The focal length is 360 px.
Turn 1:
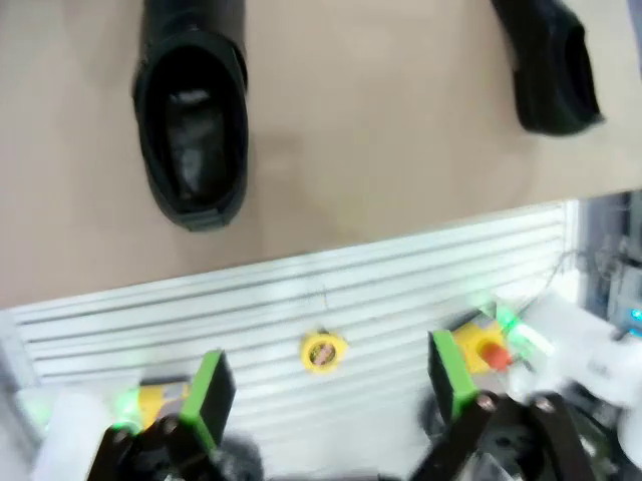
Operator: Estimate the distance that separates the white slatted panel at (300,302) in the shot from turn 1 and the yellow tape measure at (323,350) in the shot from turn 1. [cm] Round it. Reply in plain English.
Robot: My estimate is 8 centimetres.
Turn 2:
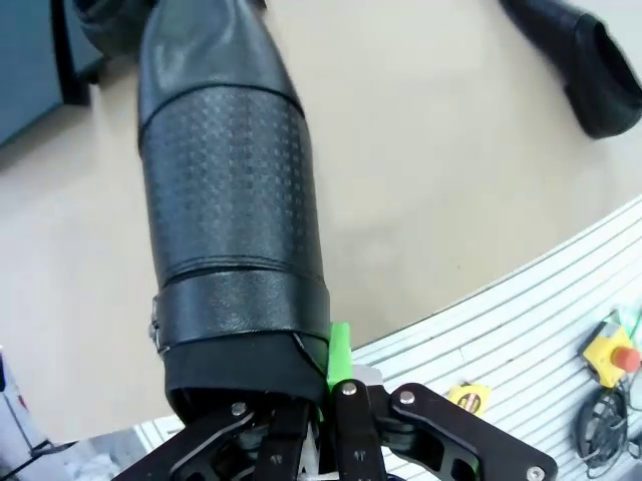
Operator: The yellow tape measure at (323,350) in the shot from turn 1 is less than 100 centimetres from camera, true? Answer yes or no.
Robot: Yes.
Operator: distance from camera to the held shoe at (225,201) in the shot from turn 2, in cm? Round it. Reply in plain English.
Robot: 12 centimetres from the camera.
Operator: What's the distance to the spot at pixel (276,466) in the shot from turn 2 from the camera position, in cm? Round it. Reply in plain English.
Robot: Around 8 centimetres.
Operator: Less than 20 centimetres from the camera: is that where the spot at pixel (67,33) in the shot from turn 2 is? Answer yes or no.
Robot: No.
